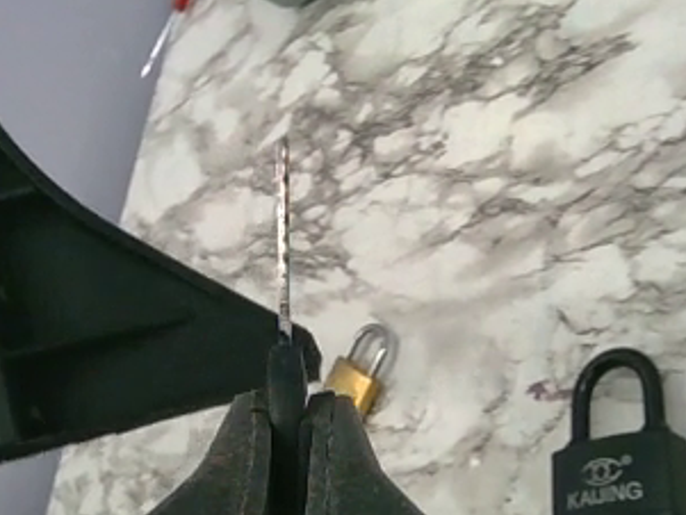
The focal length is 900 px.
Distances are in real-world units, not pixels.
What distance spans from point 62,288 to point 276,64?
20.13 inches

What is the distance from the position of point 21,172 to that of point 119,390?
59 millimetres

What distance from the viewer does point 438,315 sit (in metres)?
0.467

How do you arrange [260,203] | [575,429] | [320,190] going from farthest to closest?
[260,203]
[320,190]
[575,429]

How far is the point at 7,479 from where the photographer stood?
798mm

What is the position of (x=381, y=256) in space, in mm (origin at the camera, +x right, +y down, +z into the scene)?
(22, 0, 523)

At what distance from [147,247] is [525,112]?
0.961 ft

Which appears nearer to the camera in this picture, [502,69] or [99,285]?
[99,285]

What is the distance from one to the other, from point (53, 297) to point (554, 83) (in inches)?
12.46

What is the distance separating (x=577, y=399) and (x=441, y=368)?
0.326ft

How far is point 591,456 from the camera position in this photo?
1.108 feet

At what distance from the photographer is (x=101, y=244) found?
8.93 inches

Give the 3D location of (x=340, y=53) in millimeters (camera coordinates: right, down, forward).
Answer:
(-2, -143, 638)

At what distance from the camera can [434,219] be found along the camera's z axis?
19.59 inches

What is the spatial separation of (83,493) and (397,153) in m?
0.393

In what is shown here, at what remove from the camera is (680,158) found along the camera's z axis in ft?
1.266

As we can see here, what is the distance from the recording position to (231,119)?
73.7cm

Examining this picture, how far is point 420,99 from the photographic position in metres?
0.546

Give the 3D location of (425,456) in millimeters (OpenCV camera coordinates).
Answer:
(41, 99, 439)

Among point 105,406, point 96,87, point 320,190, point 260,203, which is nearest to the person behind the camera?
point 105,406

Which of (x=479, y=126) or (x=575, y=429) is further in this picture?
(x=479, y=126)

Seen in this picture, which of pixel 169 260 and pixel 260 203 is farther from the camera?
pixel 260 203

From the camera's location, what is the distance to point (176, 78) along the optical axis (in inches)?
33.94
